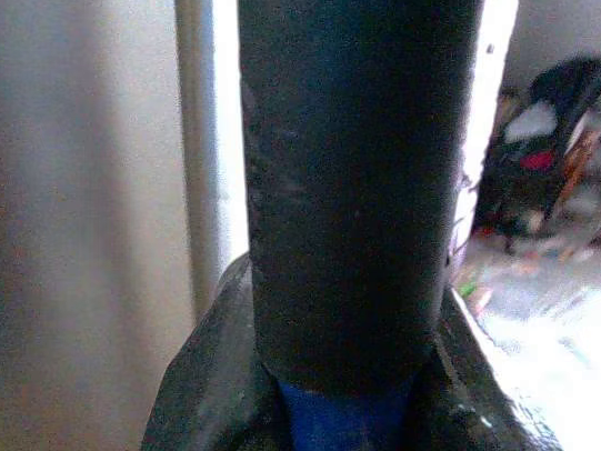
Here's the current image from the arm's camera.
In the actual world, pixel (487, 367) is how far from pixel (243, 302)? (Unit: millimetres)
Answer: About 35 millimetres
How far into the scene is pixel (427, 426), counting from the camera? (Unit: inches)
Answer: About 2.4 inches
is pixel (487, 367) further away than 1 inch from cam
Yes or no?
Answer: Yes
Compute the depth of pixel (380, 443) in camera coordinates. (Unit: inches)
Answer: About 2.5 inches
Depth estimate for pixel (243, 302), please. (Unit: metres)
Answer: About 0.067 metres
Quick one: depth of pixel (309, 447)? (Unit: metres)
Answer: About 0.061 metres
